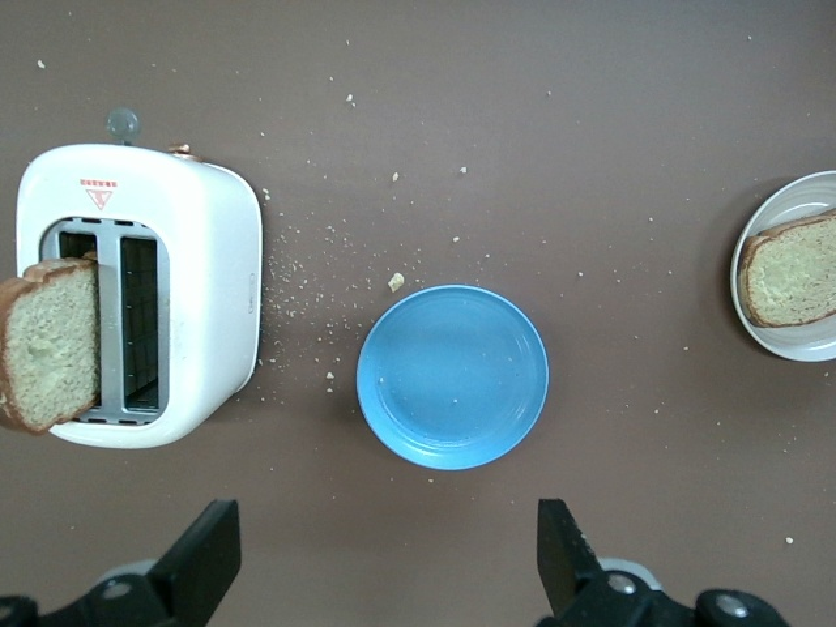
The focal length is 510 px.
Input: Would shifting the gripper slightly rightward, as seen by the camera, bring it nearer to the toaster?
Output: no
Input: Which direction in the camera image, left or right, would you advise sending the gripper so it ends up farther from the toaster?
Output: right
